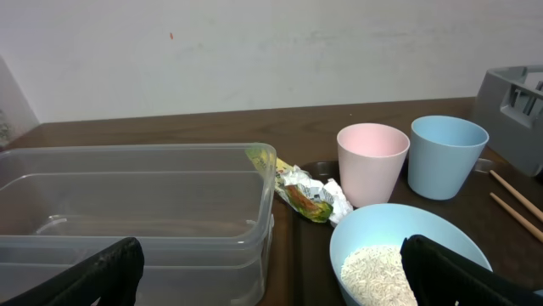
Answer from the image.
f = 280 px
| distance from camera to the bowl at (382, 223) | 0.265 m |
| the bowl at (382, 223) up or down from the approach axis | down |
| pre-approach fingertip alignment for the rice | right by 0.089 m / down by 0.130 m |
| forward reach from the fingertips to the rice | 0.095 m |
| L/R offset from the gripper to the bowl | right by 0.106 m |
